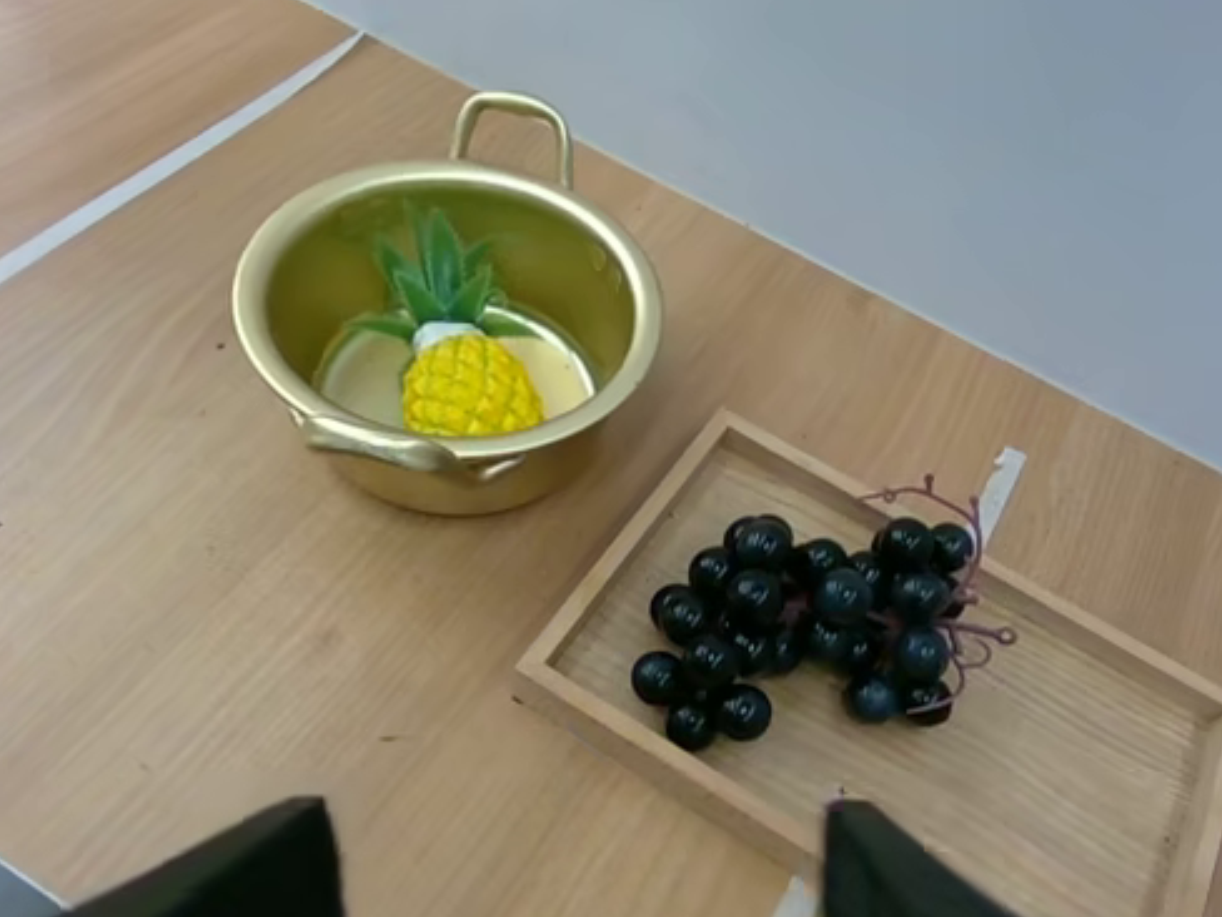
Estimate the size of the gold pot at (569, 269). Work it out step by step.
True size ~ 15.8 cm
Opposite edges: (364, 169), (555, 484)
Apparent size = sqrt((555 - 364)**2 + (484 - 169)**2) = 368 px
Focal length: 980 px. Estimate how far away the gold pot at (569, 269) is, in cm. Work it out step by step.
Depth = focal length * true size / apparent size = 980 * 15.8 / 368 = 42.1 cm
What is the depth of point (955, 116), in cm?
44.3
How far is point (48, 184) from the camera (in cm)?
47.3
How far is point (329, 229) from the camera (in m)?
0.408
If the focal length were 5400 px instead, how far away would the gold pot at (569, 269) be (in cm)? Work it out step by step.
Depth = focal length * true size / apparent size = 5400 * 15.8 / 368 = 231.8 cm
